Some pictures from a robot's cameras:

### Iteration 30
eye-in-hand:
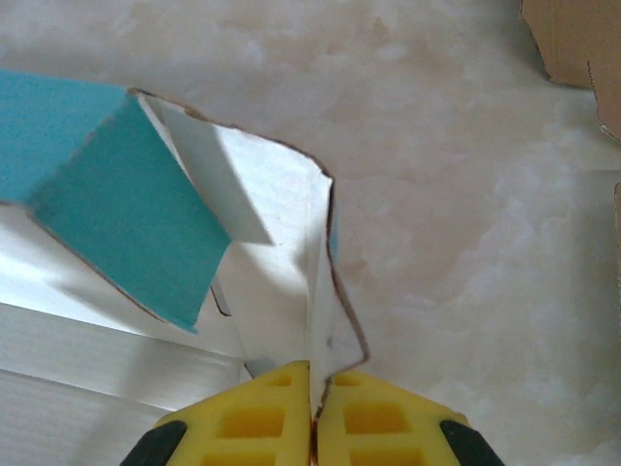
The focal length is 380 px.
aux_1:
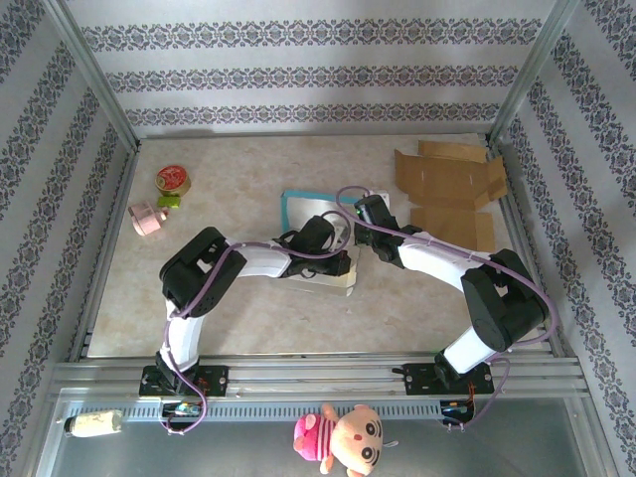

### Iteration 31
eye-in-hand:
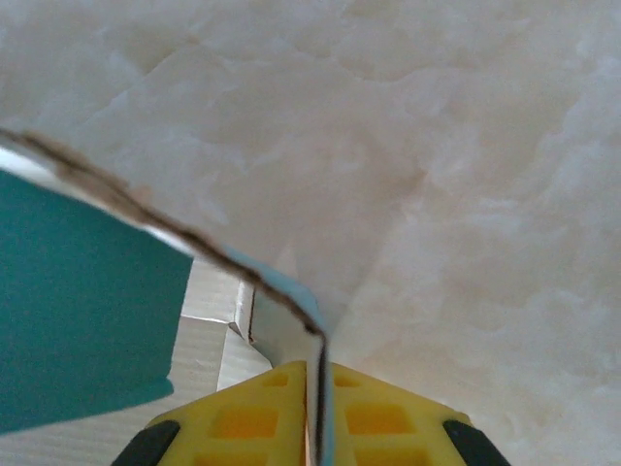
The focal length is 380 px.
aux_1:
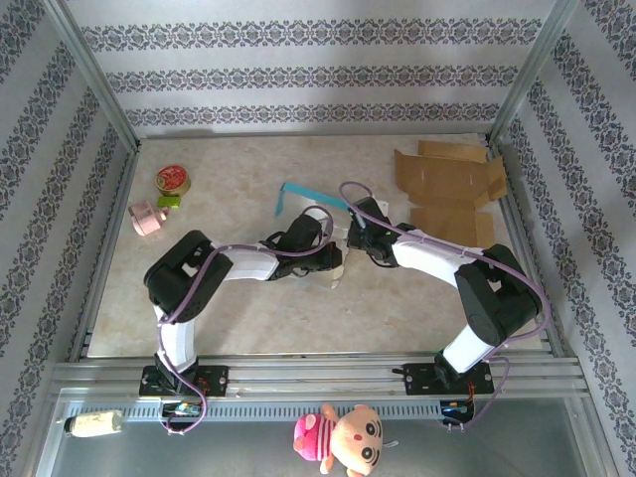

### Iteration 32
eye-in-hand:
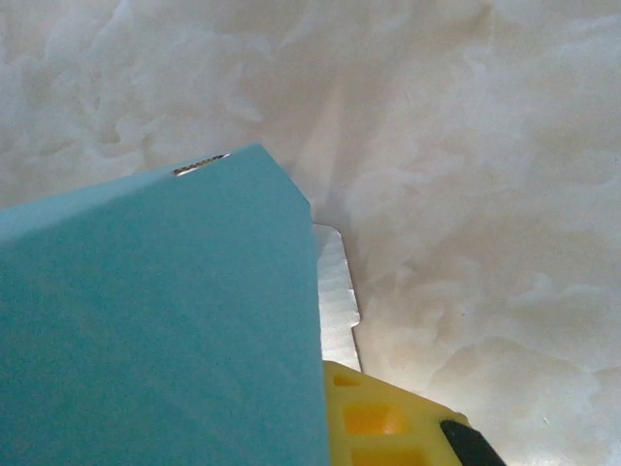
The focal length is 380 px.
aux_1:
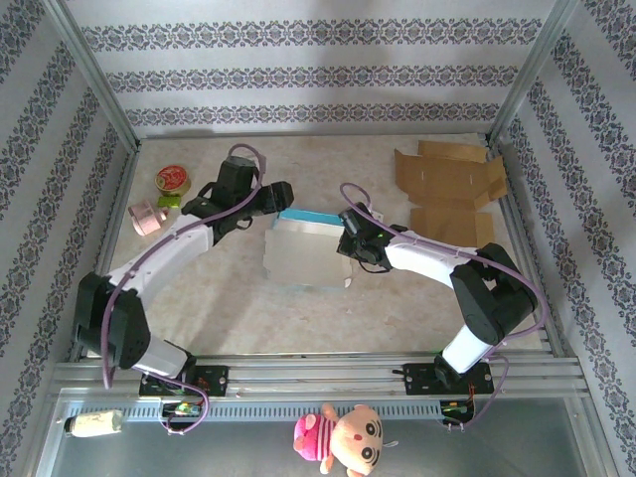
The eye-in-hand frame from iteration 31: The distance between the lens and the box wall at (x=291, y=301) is 15 cm.
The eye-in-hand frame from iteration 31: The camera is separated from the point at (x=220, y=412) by 7 cm.
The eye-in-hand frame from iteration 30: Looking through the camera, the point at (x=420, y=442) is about 6 cm away.
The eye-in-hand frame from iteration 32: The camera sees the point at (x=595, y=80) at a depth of 11 cm.
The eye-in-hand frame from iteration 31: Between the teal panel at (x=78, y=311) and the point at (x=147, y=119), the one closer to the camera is the teal panel at (x=78, y=311).
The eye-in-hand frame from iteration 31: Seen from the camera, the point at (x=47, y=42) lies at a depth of 21 cm.
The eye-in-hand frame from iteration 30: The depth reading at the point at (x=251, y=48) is 22 cm.
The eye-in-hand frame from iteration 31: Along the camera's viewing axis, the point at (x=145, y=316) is 16 cm out.
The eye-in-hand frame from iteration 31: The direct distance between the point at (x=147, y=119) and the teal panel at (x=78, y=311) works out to 9 cm.
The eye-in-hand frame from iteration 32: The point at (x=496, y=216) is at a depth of 12 cm.
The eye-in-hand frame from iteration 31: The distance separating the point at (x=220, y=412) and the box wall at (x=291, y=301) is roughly 9 cm.
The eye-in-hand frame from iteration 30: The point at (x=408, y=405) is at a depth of 7 cm.
